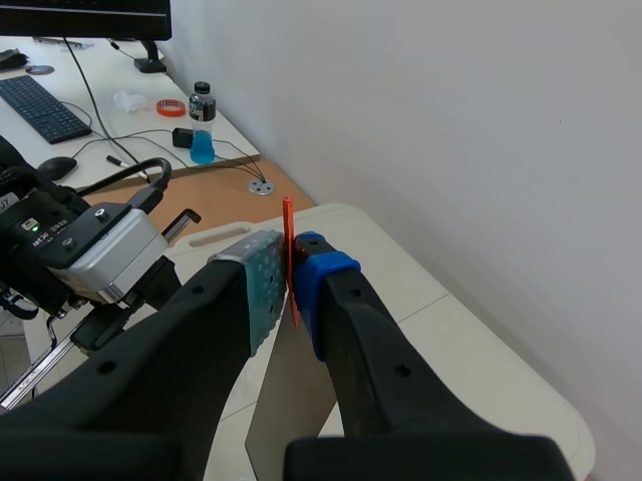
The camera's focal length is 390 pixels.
**Question:** Check which of the surface at (422, 158) and the surface at (268, 69) is farther from the camera.
**Answer:** surface at (268, 69)

**Question:** So how far away from us is the surface at (166, 155) in this picture in cm? Number only.
**Answer:** 111.0

**Question:** The surface at (433, 195) is how far from the camera in cm? Number only.
**Answer:** 77.2

**Question:** Which object has the greater depth, the surface at (220, 248) or the surface at (290, 17)?
**Answer:** surface at (290, 17)

**Question:** Tell me the distance between the camera and the surface at (623, 286). Give it in cm. Number only.
**Answer:** 55.1

**Question:** dist the surface at (268, 69) to the surface at (220, 248) in cm? Number only.
**Answer:** 69.0

